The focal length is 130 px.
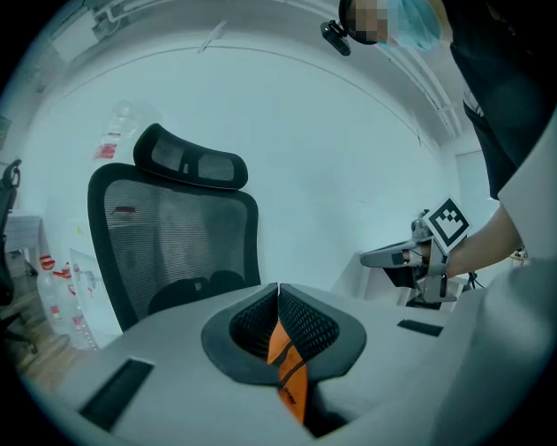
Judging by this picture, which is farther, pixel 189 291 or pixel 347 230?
pixel 347 230

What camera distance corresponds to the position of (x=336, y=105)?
28.68 inches

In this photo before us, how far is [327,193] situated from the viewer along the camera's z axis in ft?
2.329

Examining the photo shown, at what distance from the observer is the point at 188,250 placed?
31.8 centimetres

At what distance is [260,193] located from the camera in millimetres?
619

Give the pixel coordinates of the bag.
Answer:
(289,369)

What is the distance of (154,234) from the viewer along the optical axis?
0.847ft

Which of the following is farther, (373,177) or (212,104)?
(373,177)

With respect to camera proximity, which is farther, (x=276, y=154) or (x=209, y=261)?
(x=276, y=154)

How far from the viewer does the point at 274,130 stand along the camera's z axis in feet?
2.041

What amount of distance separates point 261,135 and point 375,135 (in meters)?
0.956

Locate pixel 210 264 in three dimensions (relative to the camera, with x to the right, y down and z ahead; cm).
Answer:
(-19.9, 12.2, 35.7)

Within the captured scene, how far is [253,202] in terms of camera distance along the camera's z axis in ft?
1.828

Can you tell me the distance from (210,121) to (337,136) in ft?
2.474

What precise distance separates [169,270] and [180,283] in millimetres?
44

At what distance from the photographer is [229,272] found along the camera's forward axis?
399mm

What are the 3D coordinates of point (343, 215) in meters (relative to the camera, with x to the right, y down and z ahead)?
(0.389, -0.042, 0.745)

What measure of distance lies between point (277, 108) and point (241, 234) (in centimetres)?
72.6
